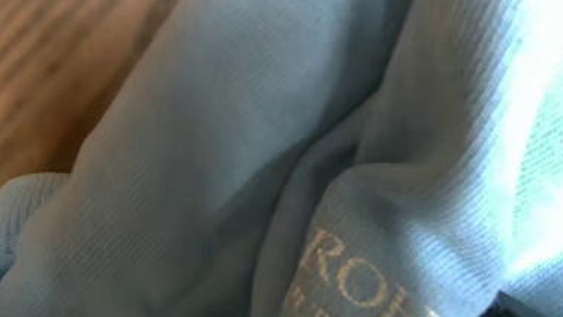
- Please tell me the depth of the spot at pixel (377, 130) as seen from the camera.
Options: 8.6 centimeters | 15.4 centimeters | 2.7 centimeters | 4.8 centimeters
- 8.6 centimeters
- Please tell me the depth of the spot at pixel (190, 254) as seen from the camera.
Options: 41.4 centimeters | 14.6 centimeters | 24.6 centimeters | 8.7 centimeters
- 8.7 centimeters
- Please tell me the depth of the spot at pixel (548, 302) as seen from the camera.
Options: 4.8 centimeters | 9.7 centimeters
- 9.7 centimeters
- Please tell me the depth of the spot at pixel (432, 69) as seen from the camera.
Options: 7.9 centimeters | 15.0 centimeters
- 7.9 centimeters
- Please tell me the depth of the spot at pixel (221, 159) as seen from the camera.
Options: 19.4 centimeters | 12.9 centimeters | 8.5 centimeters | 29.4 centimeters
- 8.5 centimeters
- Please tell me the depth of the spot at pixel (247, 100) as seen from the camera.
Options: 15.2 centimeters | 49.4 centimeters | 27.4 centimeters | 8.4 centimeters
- 8.4 centimeters
